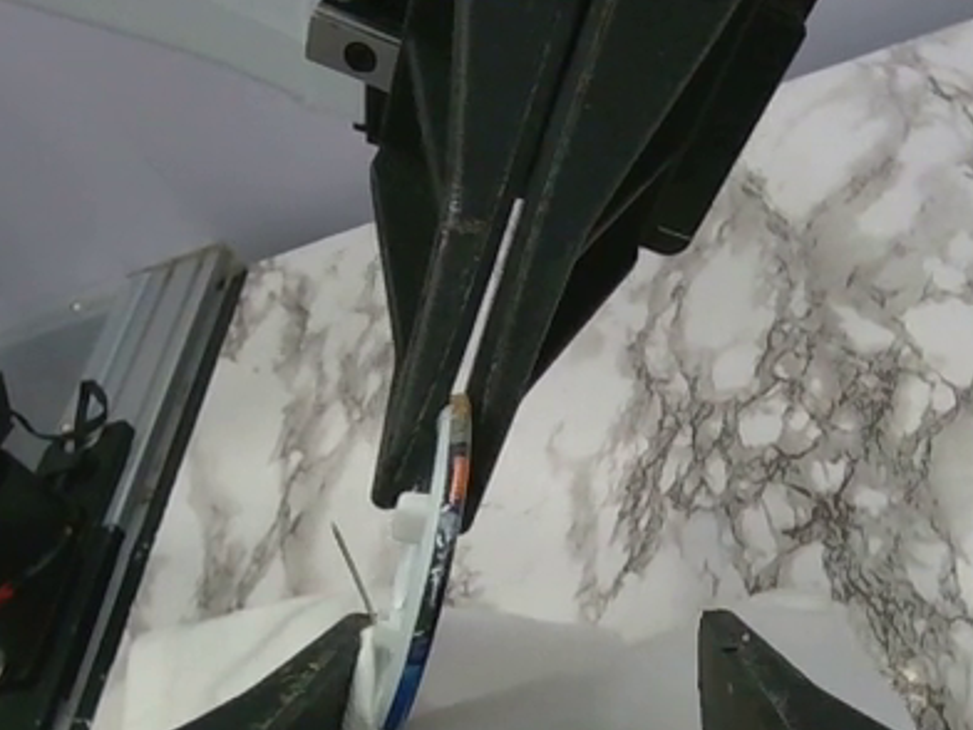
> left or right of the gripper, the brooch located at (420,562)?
left
